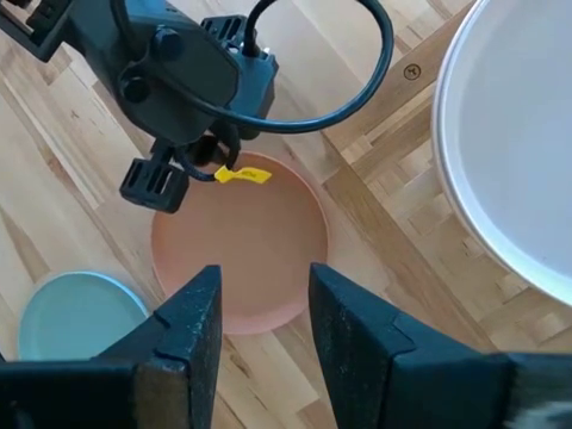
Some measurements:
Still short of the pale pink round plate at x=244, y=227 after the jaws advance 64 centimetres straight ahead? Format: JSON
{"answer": false}
